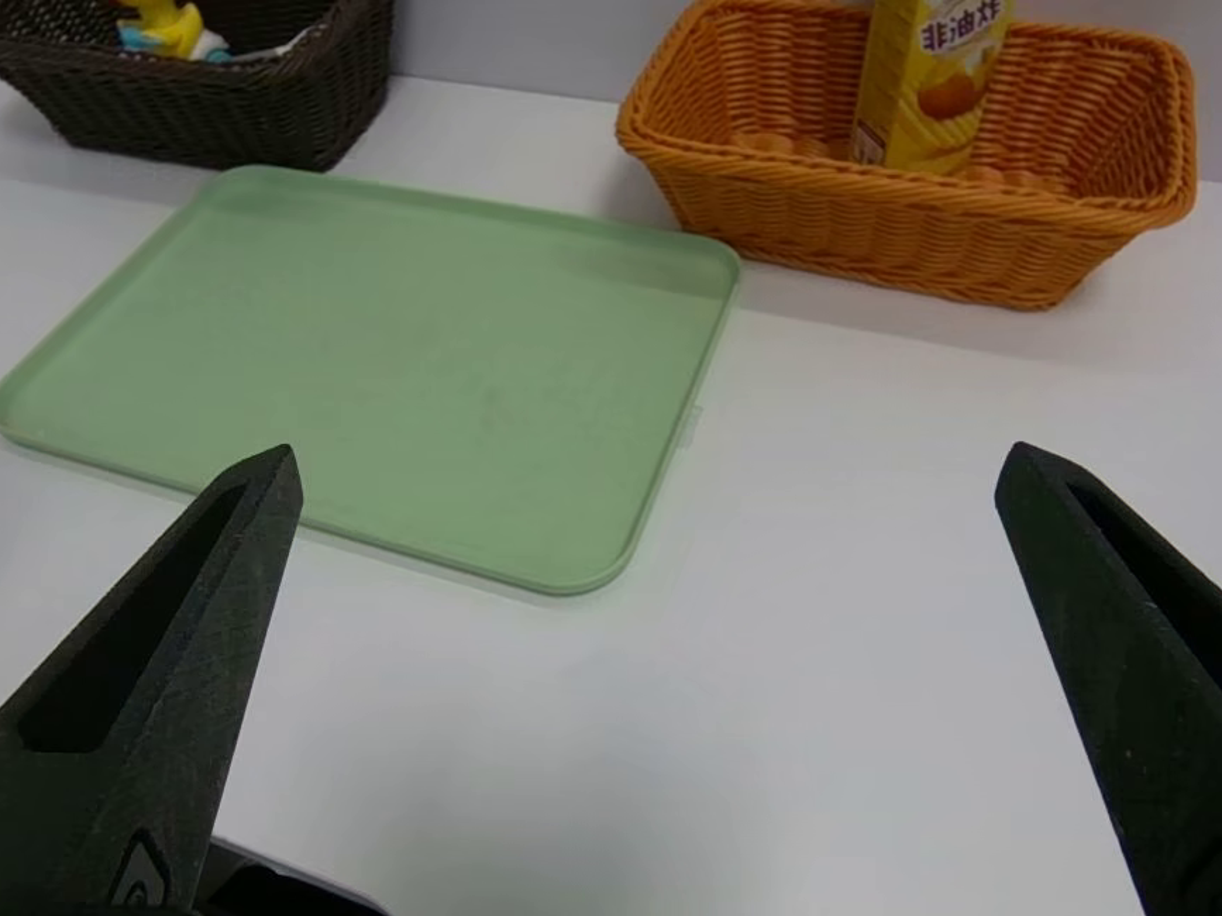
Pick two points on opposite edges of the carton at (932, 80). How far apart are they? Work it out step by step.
Physical size ≈ 6.6 cm
Edge pixels: (862, 68), (984, 90)
Size in pixels = √((984 − 862)² + (90 − 68)²) = 124 px
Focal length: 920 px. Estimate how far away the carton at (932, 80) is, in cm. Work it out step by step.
Depth = focal length × physical size / size in pixels = 920 × 6.6 / 124 = 49.0 cm
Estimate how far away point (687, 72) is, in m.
0.564
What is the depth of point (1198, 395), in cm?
46.6
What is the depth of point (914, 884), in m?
0.332
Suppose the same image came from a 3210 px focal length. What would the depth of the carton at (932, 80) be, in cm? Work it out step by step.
Depth = focal length × physical size / size in pixels = 3210 × 6.6 / 124 = 170.9 cm
